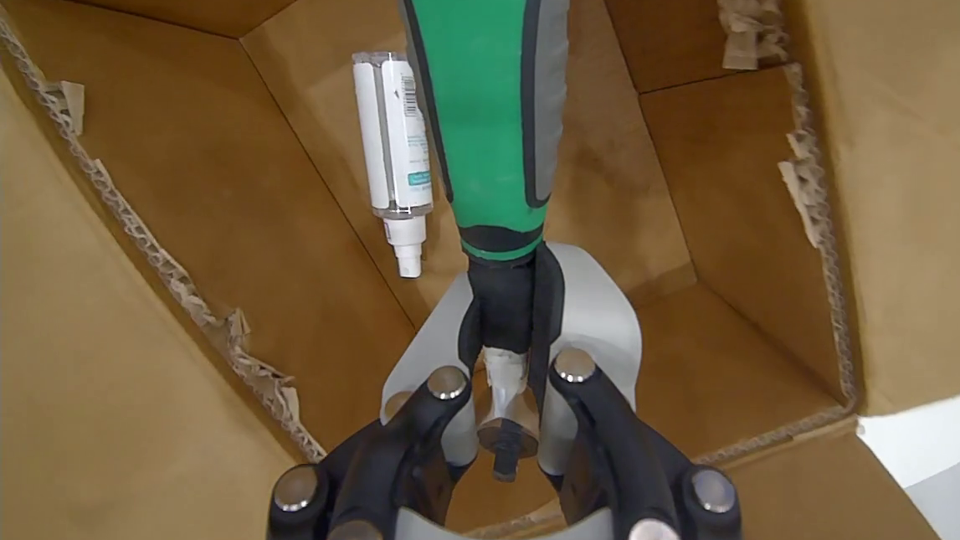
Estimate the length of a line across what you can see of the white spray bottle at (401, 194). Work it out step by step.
Actual size: about 14.6 cm
Edge pixels: (382, 52), (413, 278)
Size in the image = sqrt((413 - 382)^2 + (278 - 52)^2) = 228 px
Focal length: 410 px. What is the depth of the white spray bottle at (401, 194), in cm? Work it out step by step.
Distance from the camera = focal length * actual size / size in the image = 410 * 14.6 / 228 = 26.3 cm
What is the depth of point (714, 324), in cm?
25.2
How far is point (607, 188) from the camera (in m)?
0.288
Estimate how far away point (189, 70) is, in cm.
20.0
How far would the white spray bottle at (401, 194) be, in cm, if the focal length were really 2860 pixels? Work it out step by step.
Distance from the camera = focal length * actual size / size in the image = 2860 * 14.6 / 228 = 183.1 cm
